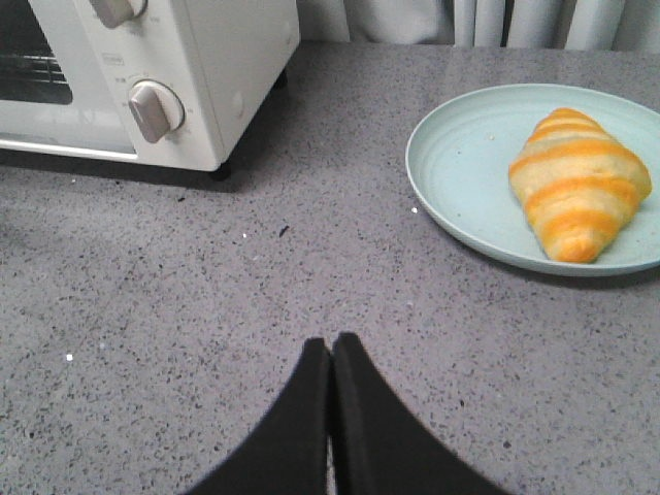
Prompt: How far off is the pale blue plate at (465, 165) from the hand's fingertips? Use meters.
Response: 0.299 meters

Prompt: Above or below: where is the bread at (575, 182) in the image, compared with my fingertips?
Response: above

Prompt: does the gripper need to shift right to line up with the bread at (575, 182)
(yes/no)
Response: yes

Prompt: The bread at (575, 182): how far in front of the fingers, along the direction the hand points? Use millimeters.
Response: 196 millimeters

